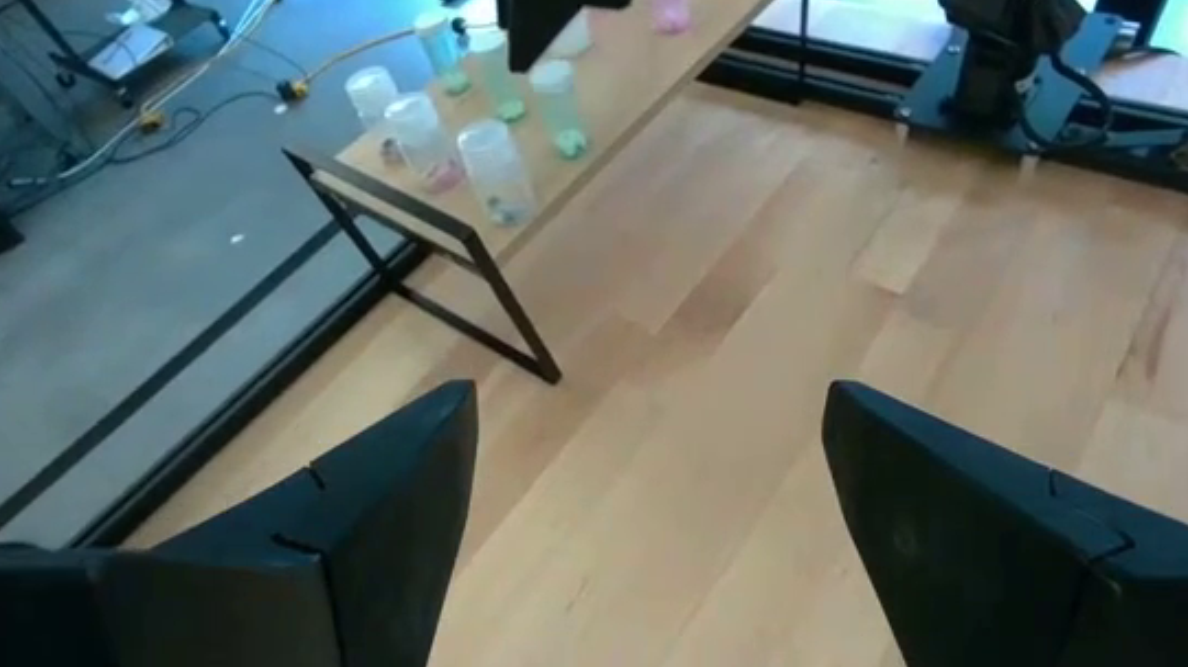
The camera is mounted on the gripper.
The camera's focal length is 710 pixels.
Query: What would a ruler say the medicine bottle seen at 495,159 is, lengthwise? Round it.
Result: 7 centimetres
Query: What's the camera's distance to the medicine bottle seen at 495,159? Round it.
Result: 42 centimetres
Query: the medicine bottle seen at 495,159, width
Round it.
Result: 3 centimetres
